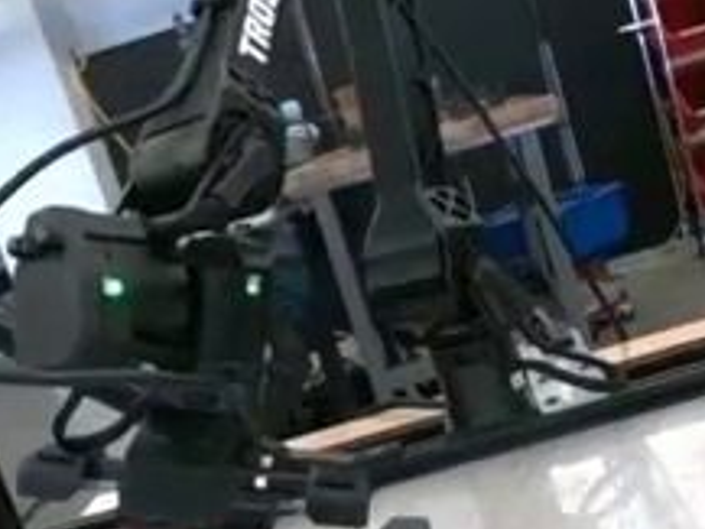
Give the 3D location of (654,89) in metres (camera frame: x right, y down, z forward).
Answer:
(1.028, -0.588, 3.550)

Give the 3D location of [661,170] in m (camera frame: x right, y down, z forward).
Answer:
(1.050, -0.315, 3.526)

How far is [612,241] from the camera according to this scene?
3239 mm

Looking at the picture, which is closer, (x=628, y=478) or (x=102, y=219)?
(x=102, y=219)

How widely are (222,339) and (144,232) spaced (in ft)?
0.203

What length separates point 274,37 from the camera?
23.57 inches

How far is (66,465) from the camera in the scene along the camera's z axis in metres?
0.536

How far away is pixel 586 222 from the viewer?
3.192 metres

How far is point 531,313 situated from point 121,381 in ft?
1.053

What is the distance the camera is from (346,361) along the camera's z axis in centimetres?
274.0

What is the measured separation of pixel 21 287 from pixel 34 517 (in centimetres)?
35.7

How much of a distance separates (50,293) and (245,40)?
0.610ft

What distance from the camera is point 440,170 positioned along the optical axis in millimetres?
685

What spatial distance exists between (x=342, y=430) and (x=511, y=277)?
0.560ft

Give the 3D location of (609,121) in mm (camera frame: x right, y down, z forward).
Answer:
(870, -476, 3534)

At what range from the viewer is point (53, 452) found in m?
0.538

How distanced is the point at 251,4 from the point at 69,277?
0.204 meters

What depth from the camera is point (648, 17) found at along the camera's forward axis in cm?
355.6

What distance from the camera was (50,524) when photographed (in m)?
0.761
